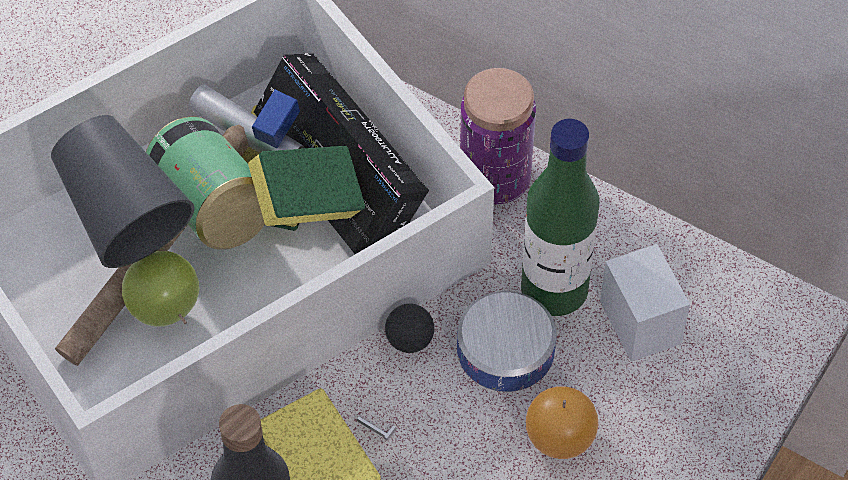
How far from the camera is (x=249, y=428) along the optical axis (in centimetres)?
138.5

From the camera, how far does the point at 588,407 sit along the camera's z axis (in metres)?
1.60

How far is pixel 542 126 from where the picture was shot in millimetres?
2307

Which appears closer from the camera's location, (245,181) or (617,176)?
(245,181)

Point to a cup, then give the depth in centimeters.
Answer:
(119, 192), 157.5 centimeters

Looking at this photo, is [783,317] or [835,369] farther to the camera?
[835,369]

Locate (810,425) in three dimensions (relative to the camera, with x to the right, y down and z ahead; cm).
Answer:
(49.5, 23.7, 247.6)

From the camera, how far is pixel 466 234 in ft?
5.46

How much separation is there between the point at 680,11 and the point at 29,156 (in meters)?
0.70

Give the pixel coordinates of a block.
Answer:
(644, 302)

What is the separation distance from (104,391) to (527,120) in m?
0.43

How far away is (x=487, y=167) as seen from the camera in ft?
5.62

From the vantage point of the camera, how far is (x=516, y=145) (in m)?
1.69

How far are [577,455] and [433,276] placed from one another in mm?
204

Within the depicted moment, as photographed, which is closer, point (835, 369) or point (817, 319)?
point (817, 319)

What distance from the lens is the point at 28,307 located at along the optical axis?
67.20 inches

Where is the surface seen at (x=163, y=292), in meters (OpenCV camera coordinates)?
(-0.219, 0.044, 1.630)

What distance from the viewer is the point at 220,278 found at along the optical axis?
1722 millimetres

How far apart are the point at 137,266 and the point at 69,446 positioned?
0.530 ft
